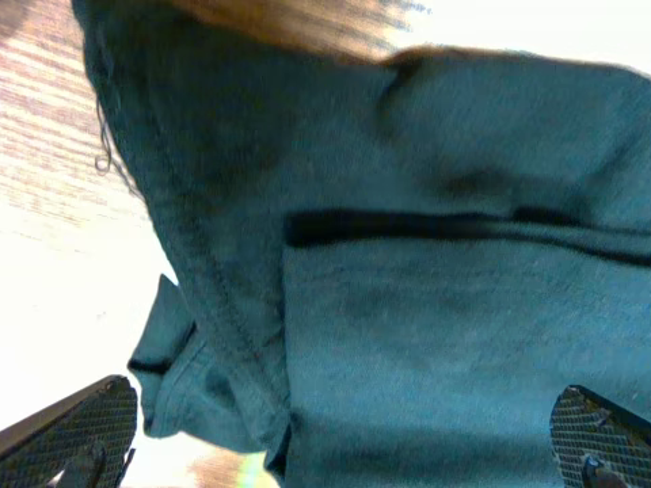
**Question:** What's the distance between the gripper's fingertips and the dark fabric @ [468, 231], in cm? Return JSON.
**Answer:** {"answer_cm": 7.8}

